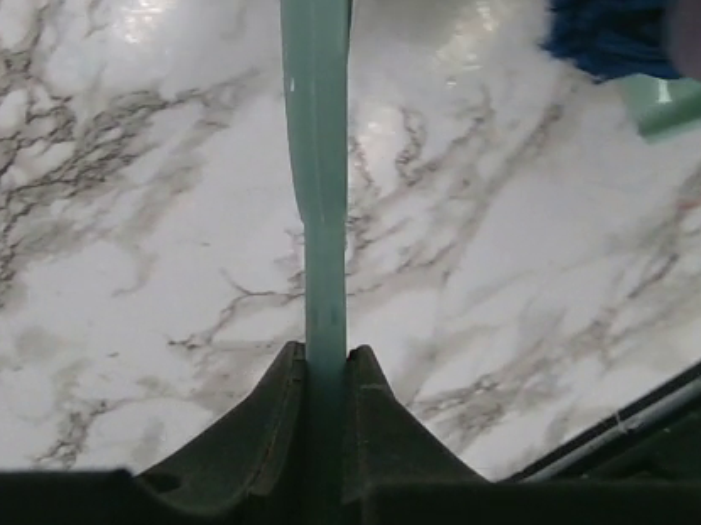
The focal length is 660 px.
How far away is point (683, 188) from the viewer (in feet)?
0.936

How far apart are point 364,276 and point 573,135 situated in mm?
112

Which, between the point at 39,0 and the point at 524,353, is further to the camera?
the point at 524,353

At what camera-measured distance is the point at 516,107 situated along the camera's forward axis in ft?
0.864

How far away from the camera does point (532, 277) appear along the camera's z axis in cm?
31.5

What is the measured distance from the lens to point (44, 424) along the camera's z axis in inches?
14.94

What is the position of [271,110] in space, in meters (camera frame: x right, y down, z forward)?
(-0.031, -0.060, 0.265)

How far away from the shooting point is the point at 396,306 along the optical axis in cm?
32.6

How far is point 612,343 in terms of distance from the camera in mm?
341

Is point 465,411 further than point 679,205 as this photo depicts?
Yes

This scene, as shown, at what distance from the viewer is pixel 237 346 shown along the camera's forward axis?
342 mm

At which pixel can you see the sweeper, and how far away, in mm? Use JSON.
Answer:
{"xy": [316, 115], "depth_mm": 118}

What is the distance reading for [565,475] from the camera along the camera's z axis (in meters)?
0.411

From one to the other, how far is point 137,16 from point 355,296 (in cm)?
15.5

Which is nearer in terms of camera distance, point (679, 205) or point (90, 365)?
point (679, 205)

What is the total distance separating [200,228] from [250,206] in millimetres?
26

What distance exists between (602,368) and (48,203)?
0.287 meters

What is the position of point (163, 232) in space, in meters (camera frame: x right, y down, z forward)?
(-0.085, -0.014, 0.300)
